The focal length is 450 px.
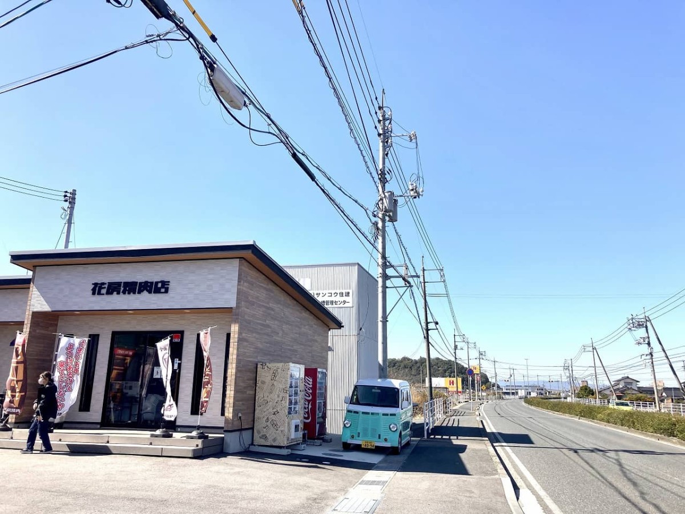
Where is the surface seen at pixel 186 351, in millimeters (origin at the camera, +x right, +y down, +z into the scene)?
(-4913, 2984, 14062)

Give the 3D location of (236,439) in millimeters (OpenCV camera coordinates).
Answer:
(-2828, 4871, 11891)

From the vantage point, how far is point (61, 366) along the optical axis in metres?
12.3

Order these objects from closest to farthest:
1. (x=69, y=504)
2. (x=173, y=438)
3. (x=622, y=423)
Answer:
(x=69, y=504) → (x=173, y=438) → (x=622, y=423)

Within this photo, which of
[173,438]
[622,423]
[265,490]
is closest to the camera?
[265,490]

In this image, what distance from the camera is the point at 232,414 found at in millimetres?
11727

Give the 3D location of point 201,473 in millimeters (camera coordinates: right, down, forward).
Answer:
(-2805, 4318, 8875)

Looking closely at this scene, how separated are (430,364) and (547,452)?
44.6 ft

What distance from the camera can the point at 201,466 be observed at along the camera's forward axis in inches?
378

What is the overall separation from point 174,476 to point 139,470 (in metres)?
0.94

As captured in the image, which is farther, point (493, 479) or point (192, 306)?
point (192, 306)

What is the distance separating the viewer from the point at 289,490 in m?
8.00

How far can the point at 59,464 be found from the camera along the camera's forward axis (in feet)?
30.1

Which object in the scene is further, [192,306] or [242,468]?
[192,306]

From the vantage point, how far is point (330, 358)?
84.0ft

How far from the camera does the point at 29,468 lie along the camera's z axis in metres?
8.65

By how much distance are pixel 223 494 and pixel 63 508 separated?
230 cm

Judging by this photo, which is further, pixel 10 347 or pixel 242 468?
pixel 10 347

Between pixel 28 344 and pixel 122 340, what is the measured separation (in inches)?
101

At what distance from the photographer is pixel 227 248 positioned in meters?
12.4

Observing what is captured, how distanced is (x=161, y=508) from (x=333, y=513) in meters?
2.51

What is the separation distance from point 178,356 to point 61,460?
15.3ft

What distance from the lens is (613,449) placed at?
15.5m
